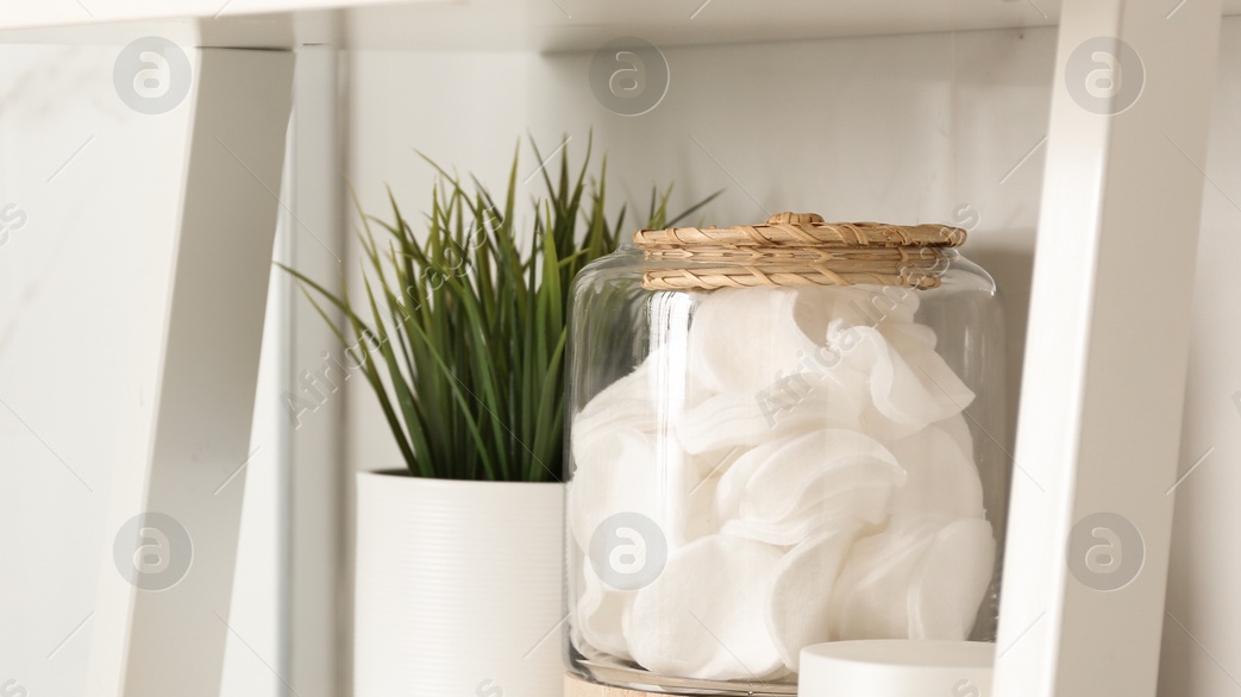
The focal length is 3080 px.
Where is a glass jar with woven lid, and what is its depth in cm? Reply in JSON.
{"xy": [781, 450], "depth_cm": 106.4}
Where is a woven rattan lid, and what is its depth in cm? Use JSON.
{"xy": [796, 255], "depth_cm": 108.1}
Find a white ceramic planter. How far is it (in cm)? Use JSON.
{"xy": [458, 630], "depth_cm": 121.4}
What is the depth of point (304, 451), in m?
1.41
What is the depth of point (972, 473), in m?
1.09
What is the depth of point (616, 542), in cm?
110.8
